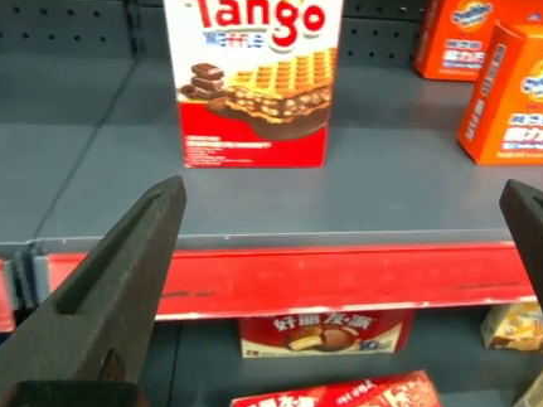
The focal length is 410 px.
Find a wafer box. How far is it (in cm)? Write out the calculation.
Location: (251, 71)
Opposite edges: (174, 73), (334, 73)
Size in the image = 334 - 174 = 160 px
Actual size ~ 10.6 cm
Depth = focal length * actual size / size in the image = 410 * 10.6 / 160 = 27.2 cm
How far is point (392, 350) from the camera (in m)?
0.686
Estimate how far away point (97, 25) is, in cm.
44.4
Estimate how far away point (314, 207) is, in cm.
27.3
